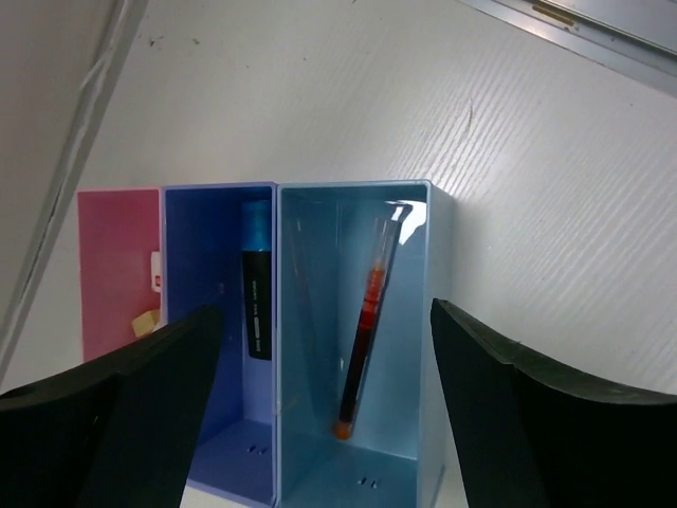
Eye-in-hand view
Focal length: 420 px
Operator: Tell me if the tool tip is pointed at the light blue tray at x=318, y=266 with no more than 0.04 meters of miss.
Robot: no
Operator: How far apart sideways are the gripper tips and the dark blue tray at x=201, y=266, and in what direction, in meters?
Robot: left: 0.079
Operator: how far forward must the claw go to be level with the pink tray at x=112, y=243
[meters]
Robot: 0.102
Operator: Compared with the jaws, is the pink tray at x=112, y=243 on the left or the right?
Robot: left
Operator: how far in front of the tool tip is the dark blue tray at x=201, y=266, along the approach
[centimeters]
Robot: 7.8
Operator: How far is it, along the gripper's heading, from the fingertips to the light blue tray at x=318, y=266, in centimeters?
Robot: 6.8
